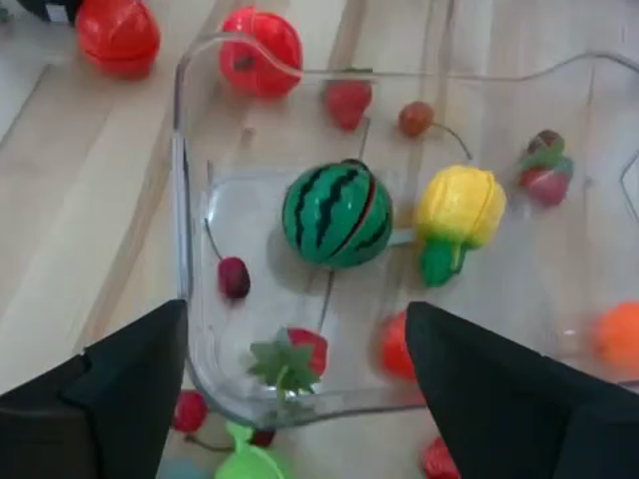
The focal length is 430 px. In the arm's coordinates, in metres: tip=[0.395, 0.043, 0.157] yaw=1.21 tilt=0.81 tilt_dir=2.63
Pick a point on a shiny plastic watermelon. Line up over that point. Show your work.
Shiny plastic watermelon: at (337, 214)
Where the gripper would land: (239, 392)
Gap right in the image ≈ 0.043 m
Gap up in the image ≈ 0.080 m
Image right, in the arm's axes = (cos(yaw), sin(yaw)) = (cos(1.21), sin(1.21)) = (0.353, 0.936)
Image up, in the arm's axes = (-sin(yaw), cos(yaw)) = (-0.936, 0.353)
Move = gap right * image right + gap up * image up = 0.043 * (0.353, 0.936) + 0.080 * (-0.936, 0.353) = (-0.060, 0.068) m
Goal = tip + move = (0.395, 0.043) + (-0.060, 0.068) = (0.335, 0.111) m
Length of the move = sqrt((-0.060)^2 + 0.068^2) = 0.091 m
Lined up to begin with (within 0.02 m)? 0.091 >= 0.02, so no
